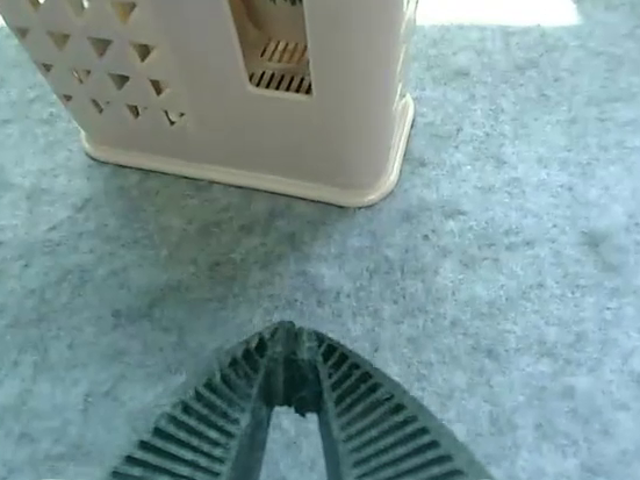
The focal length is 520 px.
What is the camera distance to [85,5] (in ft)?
0.534

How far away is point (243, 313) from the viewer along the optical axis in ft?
0.630

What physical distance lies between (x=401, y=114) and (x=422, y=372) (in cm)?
11.3

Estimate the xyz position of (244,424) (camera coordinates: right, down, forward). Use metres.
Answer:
(-0.014, 0.033, 0.095)

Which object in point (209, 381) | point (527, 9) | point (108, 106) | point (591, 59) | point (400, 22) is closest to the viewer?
point (209, 381)

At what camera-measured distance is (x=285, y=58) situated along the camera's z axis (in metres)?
0.165

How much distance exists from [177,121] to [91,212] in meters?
0.057

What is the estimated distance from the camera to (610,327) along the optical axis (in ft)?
0.596

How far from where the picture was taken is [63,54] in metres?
0.182

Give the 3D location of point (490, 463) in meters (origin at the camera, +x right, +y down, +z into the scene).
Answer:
(0.053, 0.069, 0.162)

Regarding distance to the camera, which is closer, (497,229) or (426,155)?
(497,229)

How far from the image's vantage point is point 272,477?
0.534 ft

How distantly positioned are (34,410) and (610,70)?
28.1cm

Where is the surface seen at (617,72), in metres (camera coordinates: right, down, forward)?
(0.142, -0.080, 0.247)

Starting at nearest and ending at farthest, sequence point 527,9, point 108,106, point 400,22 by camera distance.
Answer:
1. point 400,22
2. point 108,106
3. point 527,9

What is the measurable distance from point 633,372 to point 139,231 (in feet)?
0.617

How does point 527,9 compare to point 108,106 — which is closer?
point 108,106

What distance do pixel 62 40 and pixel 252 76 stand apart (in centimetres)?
6.8

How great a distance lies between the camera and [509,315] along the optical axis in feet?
0.611

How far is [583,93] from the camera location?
0.791ft

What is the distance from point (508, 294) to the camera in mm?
190

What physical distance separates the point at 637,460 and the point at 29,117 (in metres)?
0.282

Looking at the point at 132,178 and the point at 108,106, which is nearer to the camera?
the point at 108,106
